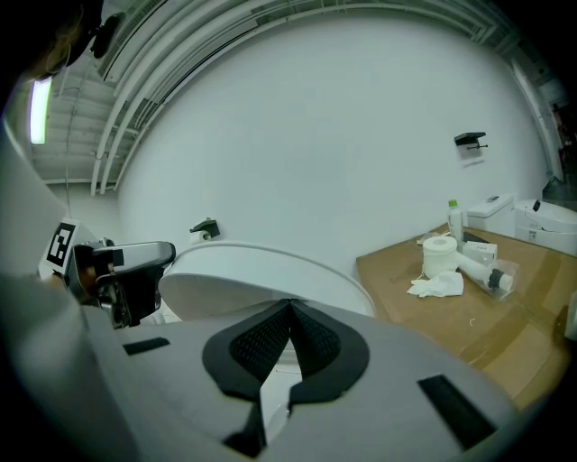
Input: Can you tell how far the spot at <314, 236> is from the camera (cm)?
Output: 66.7 cm from the camera.
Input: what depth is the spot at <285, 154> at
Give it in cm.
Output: The spot at <285, 154> sits about 63.6 cm away.
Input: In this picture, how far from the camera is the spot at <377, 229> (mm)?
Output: I'd say 588 mm.
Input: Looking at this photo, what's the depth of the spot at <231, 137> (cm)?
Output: About 68.7 cm from the camera.
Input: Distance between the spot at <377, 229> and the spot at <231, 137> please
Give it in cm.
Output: roughly 95.7 cm
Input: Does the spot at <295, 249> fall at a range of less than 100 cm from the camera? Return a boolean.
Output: True
